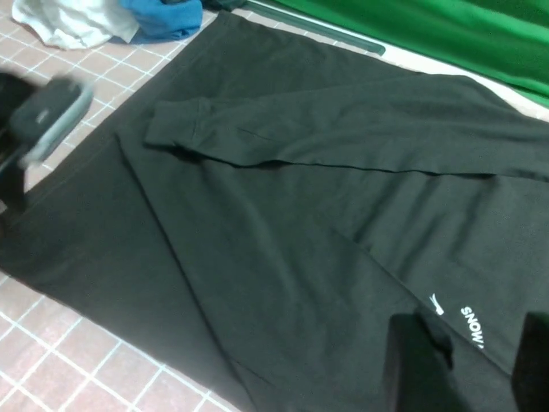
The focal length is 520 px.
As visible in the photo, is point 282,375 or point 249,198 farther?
point 249,198

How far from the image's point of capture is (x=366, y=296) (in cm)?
49.9

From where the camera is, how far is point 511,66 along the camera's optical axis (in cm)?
67.8

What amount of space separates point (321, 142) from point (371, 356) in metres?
0.271

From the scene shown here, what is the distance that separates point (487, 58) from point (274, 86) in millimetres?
284

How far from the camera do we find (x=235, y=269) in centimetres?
51.9

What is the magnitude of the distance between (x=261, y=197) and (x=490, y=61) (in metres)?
0.367

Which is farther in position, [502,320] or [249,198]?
[249,198]

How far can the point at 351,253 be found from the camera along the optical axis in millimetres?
530

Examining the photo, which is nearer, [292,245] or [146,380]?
[146,380]

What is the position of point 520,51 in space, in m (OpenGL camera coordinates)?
(0.310, 0.195, -0.660)

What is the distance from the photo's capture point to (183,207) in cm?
57.3

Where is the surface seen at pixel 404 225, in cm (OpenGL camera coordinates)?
(13.9, -2.1, -55.2)

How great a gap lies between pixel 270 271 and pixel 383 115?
269mm

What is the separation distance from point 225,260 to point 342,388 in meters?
0.170

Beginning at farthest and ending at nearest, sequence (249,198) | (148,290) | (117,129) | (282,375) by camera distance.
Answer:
(117,129), (249,198), (148,290), (282,375)

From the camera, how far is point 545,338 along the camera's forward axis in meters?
0.097

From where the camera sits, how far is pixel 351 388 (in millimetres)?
444

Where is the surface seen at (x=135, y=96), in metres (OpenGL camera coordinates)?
(-0.184, 0.144, -0.693)

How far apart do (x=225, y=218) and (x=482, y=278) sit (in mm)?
270

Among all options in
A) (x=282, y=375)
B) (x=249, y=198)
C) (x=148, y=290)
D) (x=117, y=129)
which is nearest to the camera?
(x=282, y=375)

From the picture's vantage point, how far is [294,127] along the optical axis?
0.649 meters

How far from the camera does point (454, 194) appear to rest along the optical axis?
577mm
